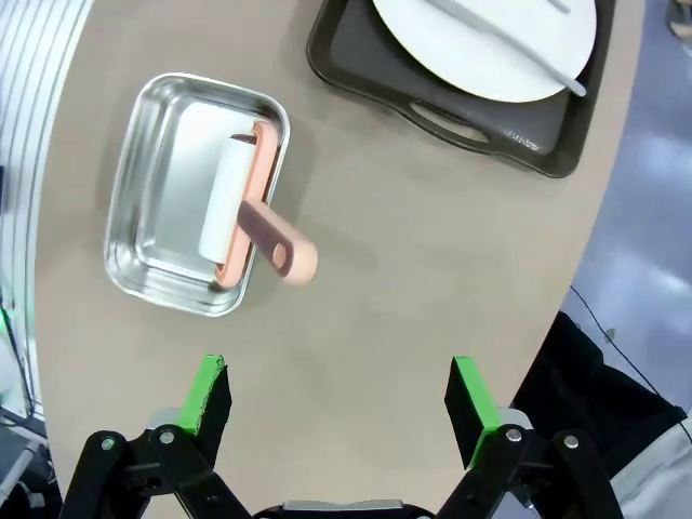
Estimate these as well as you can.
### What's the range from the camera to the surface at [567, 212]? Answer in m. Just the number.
0.383

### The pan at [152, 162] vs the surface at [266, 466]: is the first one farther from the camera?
No

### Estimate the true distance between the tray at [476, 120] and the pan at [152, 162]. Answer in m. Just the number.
0.302

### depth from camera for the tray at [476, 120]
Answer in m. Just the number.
0.344

